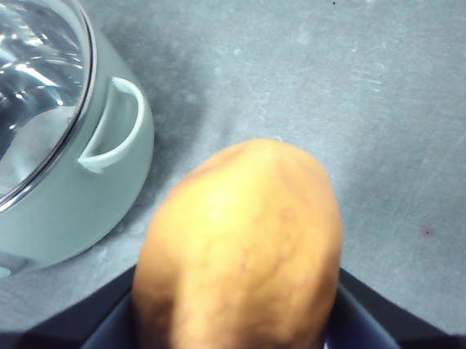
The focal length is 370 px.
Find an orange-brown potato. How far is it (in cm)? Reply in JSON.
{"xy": [241, 268], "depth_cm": 9.0}
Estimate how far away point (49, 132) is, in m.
0.402
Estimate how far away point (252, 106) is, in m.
0.395
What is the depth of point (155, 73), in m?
0.428
